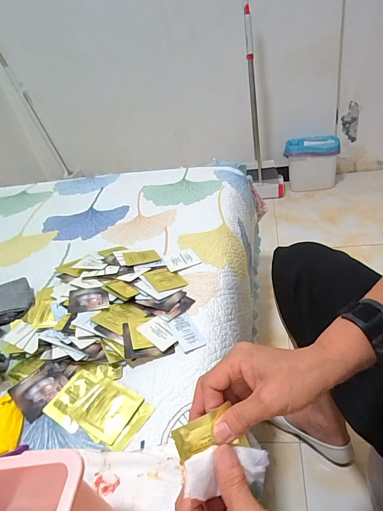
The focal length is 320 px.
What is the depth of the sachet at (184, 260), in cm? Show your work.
Opposite edges: (165, 265), (198, 256)
True size: about 6.7 cm
Size in pixels = sqrt((198 - 165)^2 + (265 - 256)^2) = 34 px
Distance = focal length * true size / size in pixels = 320 * 6.7 / 34 = 63.1 cm
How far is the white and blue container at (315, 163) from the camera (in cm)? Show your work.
Opposite edges: (283, 153), (340, 153)
True size: about 31.6 cm
Size in pixels = 340 - 283 = 57 px
Distance = focal length * true size / size in pixels = 320 * 31.6 / 57 = 177.4 cm
